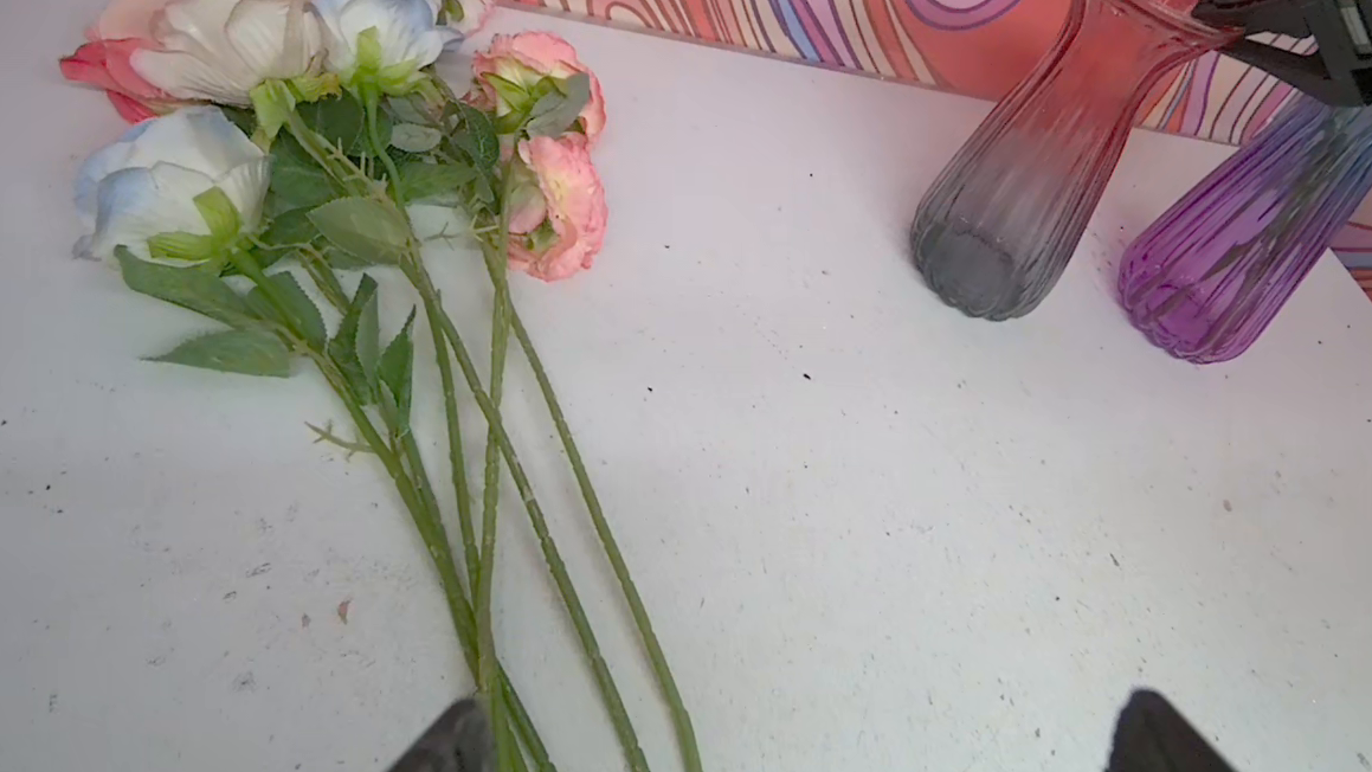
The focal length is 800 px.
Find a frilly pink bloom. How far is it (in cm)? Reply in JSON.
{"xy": [555, 201], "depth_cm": 40.9}
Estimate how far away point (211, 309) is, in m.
0.33
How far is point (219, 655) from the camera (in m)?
0.28
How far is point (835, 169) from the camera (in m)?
0.58
